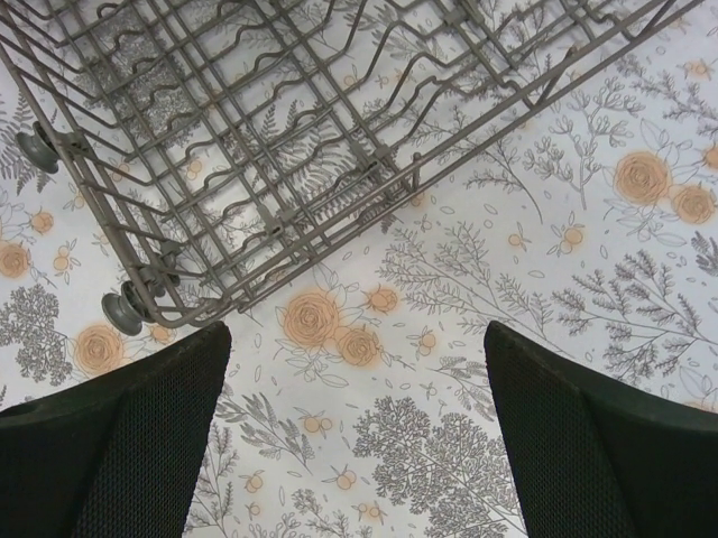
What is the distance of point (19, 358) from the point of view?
350 millimetres

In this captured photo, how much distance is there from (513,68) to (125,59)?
12.27 inches

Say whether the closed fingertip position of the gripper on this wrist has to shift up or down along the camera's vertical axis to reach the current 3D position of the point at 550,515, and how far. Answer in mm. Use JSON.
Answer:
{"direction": "down", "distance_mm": 34}

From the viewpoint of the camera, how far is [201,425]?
0.399 ft

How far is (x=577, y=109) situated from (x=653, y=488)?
1.079 ft

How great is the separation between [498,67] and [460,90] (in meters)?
0.035

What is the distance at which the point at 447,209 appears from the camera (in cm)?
33.0

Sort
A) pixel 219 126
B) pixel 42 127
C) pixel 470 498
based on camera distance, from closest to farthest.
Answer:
pixel 42 127, pixel 470 498, pixel 219 126

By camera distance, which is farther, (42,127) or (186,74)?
(186,74)

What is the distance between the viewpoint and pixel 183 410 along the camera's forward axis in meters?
0.109

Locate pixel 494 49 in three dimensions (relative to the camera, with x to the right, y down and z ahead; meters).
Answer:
(0.103, -0.171, 0.334)

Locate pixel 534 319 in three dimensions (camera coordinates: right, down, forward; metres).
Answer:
(0.127, 0.033, 0.318)

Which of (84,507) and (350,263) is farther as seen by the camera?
(350,263)

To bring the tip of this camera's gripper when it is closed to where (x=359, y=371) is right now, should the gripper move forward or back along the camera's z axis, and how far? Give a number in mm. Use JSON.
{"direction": "forward", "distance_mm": 177}

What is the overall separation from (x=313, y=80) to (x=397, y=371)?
0.234m

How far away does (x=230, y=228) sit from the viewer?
0.341 m

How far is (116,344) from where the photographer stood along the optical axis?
0.344m

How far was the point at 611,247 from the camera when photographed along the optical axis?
1.041 feet

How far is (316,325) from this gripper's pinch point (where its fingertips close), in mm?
186

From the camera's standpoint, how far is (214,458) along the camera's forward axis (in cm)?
33.1

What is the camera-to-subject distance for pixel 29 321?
352 millimetres

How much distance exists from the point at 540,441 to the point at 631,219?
27.8cm

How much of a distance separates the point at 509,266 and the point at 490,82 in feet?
0.456

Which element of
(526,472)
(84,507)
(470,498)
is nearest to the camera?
(84,507)

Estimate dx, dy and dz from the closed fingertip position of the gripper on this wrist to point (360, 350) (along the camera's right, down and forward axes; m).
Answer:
(0.002, 0.038, 0.178)

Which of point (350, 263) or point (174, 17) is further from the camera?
point (174, 17)

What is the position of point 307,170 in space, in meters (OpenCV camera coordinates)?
(-0.040, -0.079, 0.339)
